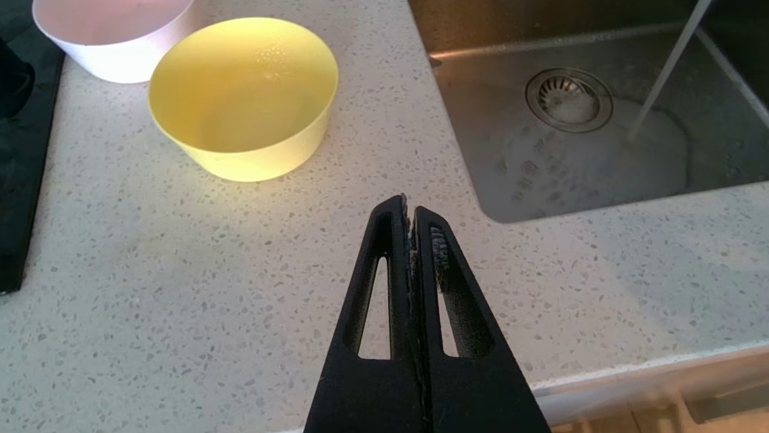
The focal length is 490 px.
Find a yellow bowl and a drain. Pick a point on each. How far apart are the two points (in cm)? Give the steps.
Yellow bowl: pixel (242, 86), depth ≈ 35.3 cm
Drain: pixel (568, 97), depth ≈ 66.3 cm
Gap across the image ≈ 37.6 cm
Depth gap = 66.3 - 35.3 = 31.0 cm
Distance = √(gap across the image² + depth gap²) = √(37.6² + 31.0²) = 48.7 cm
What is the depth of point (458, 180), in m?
0.324
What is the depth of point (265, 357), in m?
0.262
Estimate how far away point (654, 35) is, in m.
0.728
